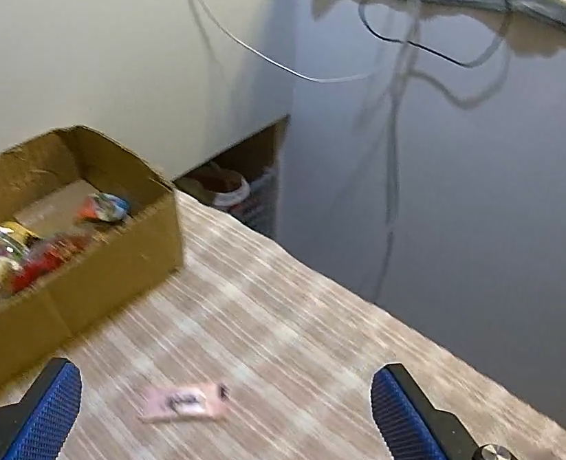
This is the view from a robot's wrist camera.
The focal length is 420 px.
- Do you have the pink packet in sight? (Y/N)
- Y
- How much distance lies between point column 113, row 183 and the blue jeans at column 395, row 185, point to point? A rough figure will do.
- no blue jeans in view
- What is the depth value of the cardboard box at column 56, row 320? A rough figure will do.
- approximately 22 cm
